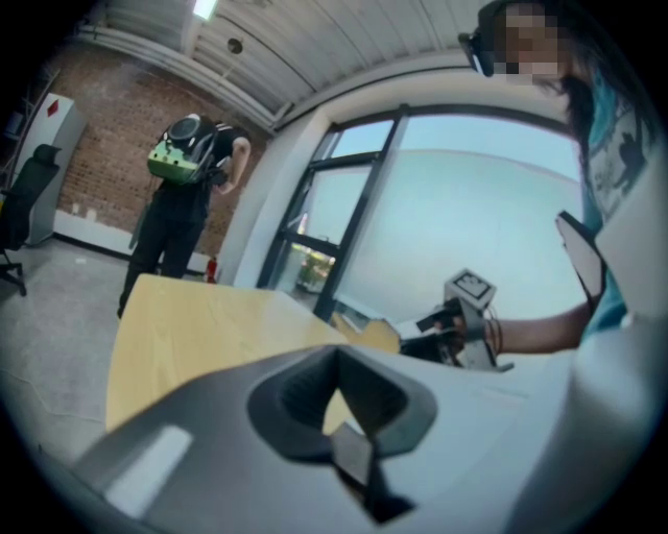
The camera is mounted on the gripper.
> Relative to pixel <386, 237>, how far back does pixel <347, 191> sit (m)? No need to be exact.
0.4 m.
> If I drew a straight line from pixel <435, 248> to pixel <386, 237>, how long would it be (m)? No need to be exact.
0.3 m.
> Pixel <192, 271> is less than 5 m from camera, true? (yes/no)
Yes.
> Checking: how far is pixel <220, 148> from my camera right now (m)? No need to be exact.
0.7 m.
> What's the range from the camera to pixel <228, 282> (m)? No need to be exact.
1.6 m.
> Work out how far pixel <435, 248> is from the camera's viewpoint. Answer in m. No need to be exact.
0.8 m.
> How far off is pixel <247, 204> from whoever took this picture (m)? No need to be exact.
1.8 m.
